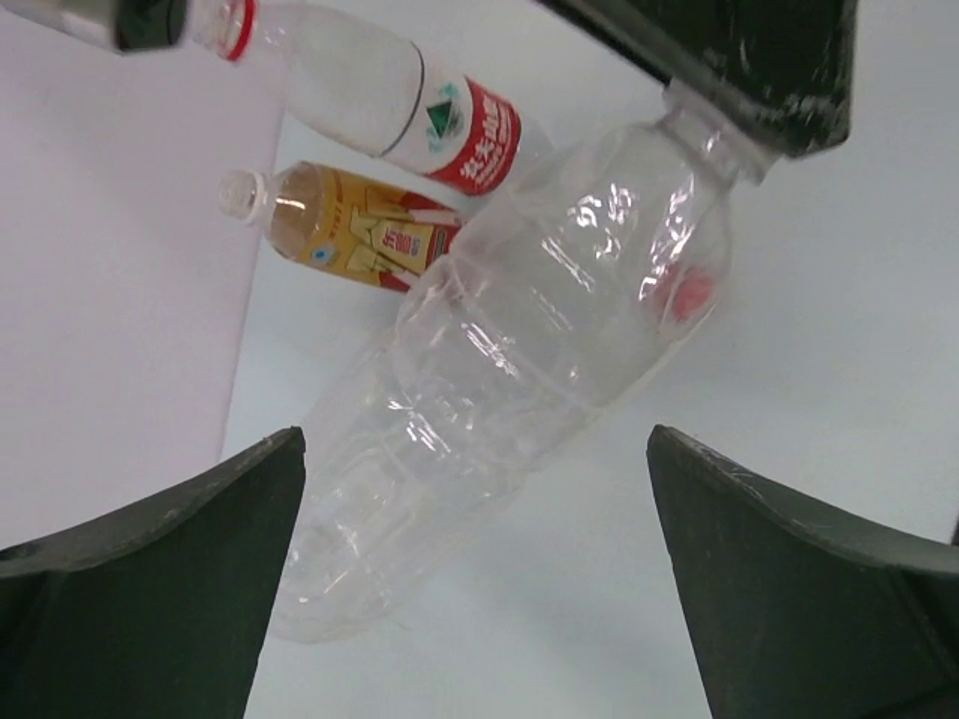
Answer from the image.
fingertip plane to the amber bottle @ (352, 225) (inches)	8.6
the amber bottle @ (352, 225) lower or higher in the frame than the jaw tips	higher
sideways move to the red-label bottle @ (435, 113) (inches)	left 1.0
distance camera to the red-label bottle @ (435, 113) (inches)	12.6
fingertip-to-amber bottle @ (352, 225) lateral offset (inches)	left 3.1
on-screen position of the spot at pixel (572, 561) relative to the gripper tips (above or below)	below
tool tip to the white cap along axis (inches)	8.3
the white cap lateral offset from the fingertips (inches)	left 5.5
